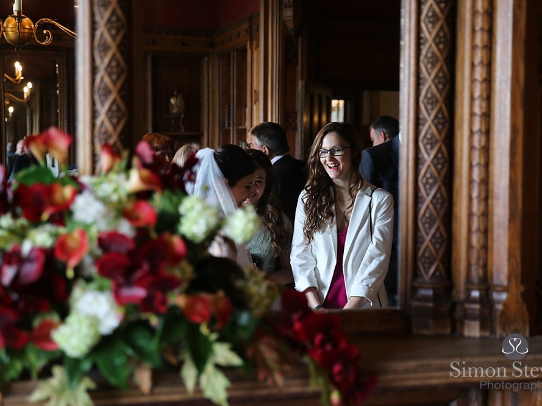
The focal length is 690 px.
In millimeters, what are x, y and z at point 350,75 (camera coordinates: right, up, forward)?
(773, 1234, 6702)

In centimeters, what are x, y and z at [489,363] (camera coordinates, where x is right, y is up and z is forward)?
(51, -38, 162)

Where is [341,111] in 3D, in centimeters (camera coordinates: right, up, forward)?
(73, 95, 721)

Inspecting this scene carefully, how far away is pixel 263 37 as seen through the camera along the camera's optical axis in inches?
249

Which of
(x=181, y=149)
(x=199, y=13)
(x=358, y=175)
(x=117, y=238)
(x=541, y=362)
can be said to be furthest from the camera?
(x=199, y=13)

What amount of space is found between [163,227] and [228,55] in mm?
6493

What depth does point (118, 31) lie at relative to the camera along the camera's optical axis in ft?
5.40

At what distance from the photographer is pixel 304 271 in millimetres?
2857

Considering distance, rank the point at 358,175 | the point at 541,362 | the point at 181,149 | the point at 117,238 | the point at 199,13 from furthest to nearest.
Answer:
the point at 199,13 → the point at 181,149 → the point at 358,175 → the point at 541,362 → the point at 117,238

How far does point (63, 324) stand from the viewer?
1.30 m

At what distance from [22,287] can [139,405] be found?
0.35m

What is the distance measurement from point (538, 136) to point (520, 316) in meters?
0.50

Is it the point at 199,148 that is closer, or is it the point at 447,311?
the point at 447,311

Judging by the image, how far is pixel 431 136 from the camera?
1.83 m

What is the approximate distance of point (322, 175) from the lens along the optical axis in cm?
306

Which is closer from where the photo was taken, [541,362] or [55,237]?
[55,237]

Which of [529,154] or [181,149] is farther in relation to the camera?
[181,149]

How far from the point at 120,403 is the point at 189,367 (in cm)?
18

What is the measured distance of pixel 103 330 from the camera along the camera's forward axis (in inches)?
49.9

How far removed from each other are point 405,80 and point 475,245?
1.55 ft

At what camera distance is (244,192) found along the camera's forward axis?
306cm

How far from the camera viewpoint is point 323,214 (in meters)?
2.91

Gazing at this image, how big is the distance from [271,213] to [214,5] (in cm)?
514
